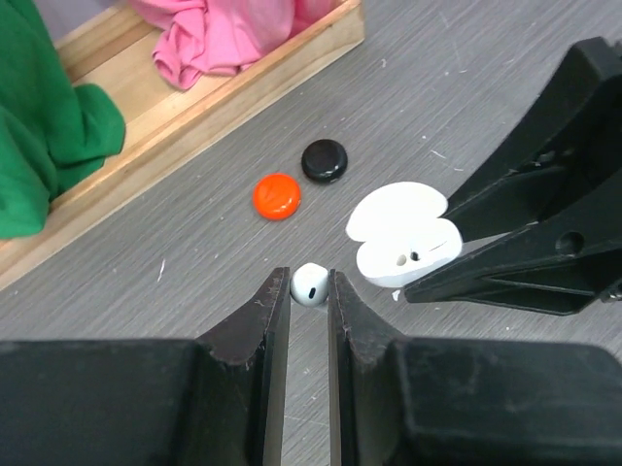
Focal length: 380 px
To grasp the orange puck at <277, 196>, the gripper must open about 1.9 inches.
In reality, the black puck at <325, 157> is 1.8 inches wide.
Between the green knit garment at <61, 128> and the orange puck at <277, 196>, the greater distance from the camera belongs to the green knit garment.
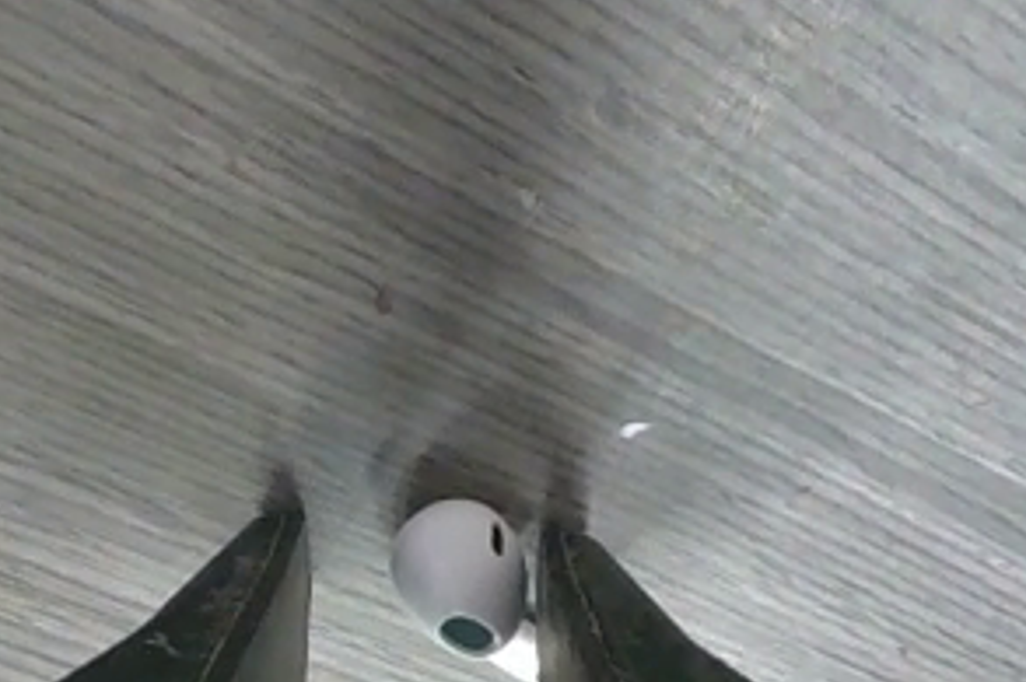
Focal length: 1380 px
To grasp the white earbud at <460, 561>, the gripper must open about 0.6 inches.
